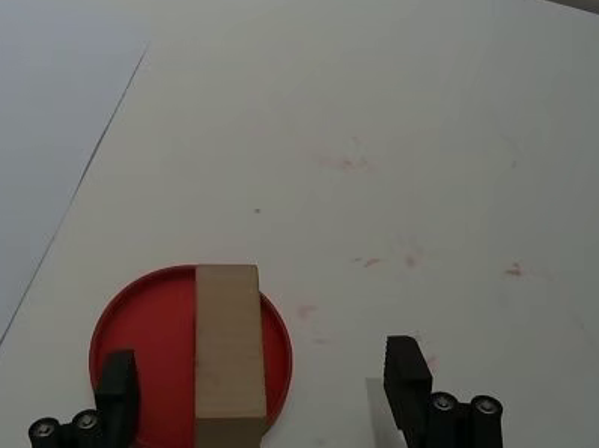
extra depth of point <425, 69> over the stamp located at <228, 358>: 6.0 inches
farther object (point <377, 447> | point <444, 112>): Point <444, 112>
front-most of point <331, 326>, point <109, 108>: Point <331, 326>
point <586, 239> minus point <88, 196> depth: 1.7 inches
